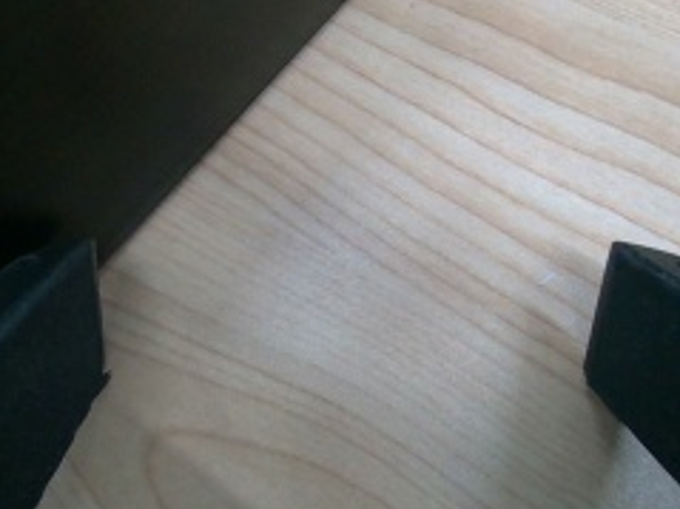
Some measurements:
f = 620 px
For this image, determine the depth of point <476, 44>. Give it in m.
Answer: 0.137
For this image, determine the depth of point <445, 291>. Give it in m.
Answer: 0.109
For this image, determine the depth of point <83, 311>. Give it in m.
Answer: 0.075
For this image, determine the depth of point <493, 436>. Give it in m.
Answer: 0.098
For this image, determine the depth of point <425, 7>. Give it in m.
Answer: 0.142
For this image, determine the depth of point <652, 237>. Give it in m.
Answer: 0.117
